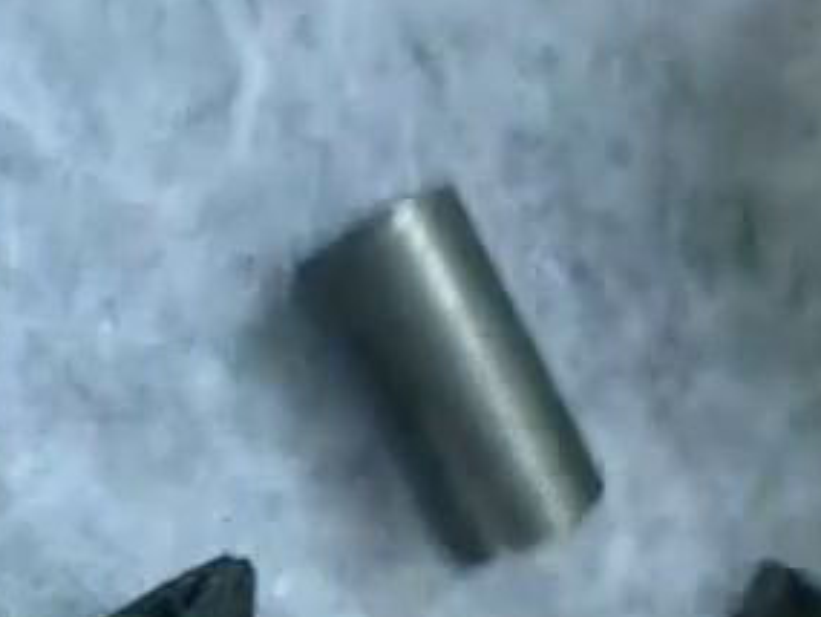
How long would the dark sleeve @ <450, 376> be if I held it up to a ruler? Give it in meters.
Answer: I'd say 0.035 m.
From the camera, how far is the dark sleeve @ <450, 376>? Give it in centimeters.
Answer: Roughly 12.0 cm.
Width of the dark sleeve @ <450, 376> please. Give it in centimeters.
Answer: Looks like 1.7 cm.
